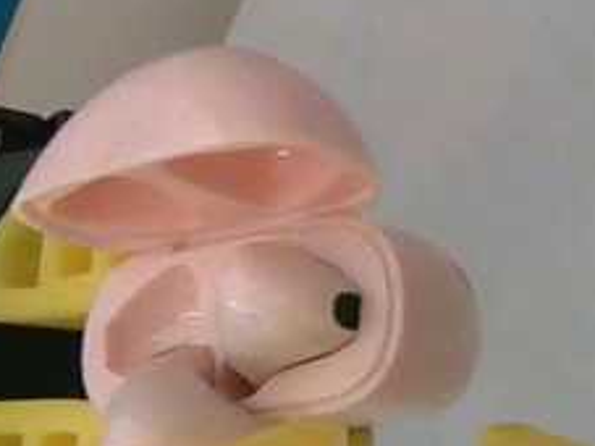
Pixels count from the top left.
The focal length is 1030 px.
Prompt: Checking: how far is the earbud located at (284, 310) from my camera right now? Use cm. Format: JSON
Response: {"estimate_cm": 10.3}

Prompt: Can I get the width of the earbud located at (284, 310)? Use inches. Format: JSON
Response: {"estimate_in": 0.5}

